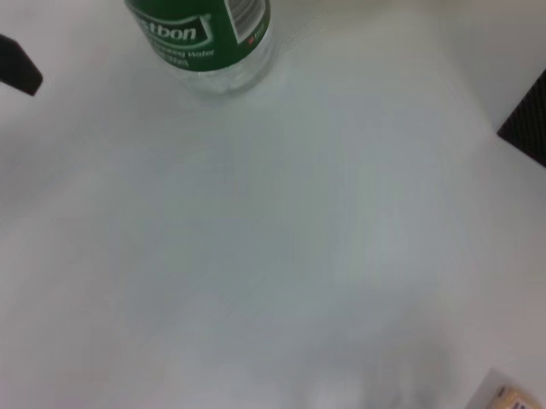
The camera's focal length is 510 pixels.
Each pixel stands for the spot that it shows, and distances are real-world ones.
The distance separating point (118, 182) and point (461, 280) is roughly 16 centimetres.
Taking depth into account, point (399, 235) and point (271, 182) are 6 centimetres apart.
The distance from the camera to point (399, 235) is 23 centimetres.
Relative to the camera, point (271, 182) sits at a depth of 24 centimetres.
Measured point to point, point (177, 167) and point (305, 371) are 11 centimetres apart.
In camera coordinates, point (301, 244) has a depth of 23 centimetres.
